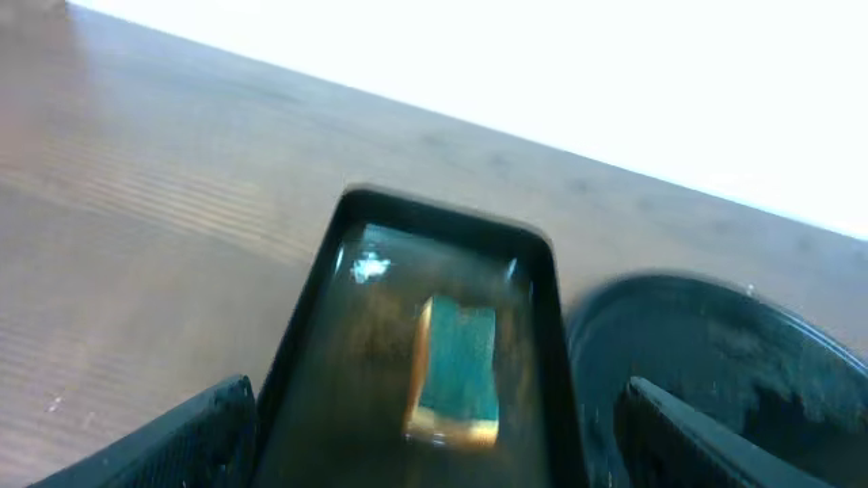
Relative to where the hand is now, is the sponge at pixel [453, 407] left or right?
=> right
Please tell me how far I should go up or down in the gripper frame to center on the sponge at pixel [453, 407]. Give it in centimeters.
=> down 13.2
